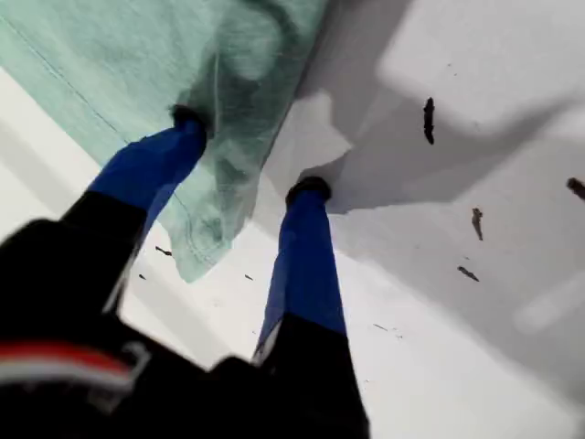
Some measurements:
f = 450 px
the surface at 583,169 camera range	110 mm
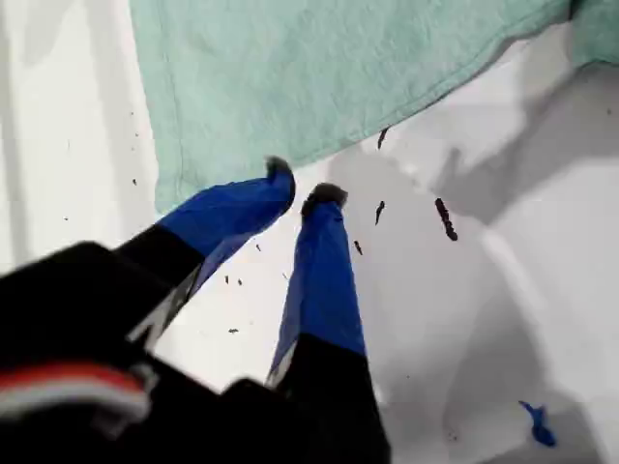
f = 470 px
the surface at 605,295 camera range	150 mm
